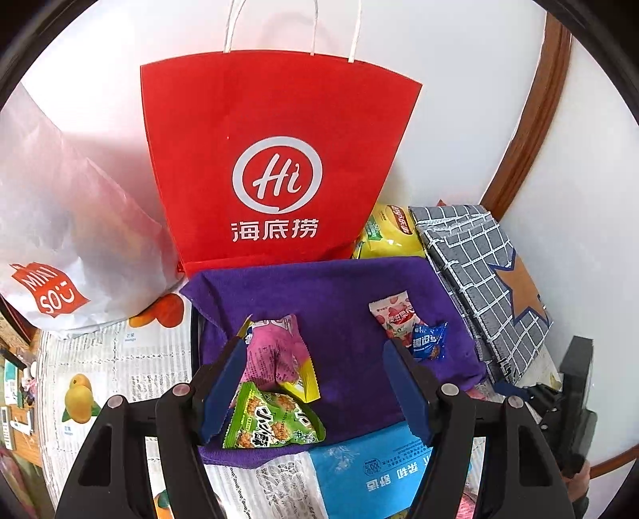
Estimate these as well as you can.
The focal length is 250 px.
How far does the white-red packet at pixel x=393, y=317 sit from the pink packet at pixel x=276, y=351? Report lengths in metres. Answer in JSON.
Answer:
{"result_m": 0.166}
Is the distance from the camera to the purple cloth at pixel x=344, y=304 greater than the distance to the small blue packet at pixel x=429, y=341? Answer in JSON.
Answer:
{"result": true}
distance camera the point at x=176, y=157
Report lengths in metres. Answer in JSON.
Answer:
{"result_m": 0.160}
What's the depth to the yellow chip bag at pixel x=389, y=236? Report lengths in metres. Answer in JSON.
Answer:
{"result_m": 0.365}
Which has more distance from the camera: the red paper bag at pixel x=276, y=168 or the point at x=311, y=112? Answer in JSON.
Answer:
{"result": "red paper bag at pixel x=276, y=168"}
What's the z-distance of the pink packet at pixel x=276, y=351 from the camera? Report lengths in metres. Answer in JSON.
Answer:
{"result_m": 0.202}
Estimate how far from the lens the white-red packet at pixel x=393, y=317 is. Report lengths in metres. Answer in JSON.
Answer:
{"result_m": 0.300}
